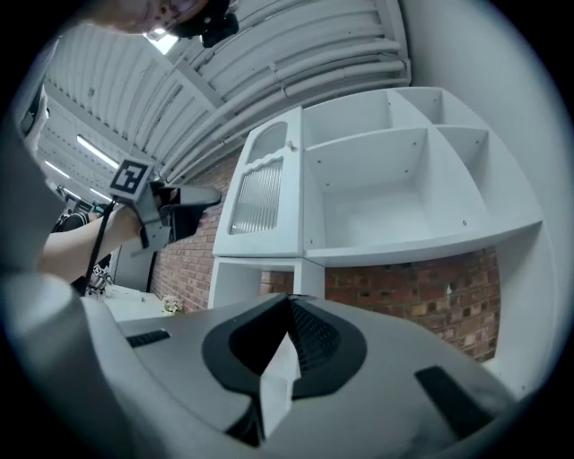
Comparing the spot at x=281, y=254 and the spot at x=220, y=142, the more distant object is the spot at x=220, y=142.
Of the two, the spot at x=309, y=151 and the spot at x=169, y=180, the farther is the spot at x=169, y=180.
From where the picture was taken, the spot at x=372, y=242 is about 0.436 m away.
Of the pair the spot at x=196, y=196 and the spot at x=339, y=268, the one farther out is the spot at x=339, y=268.
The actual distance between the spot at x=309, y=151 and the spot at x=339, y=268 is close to 0.446 m.
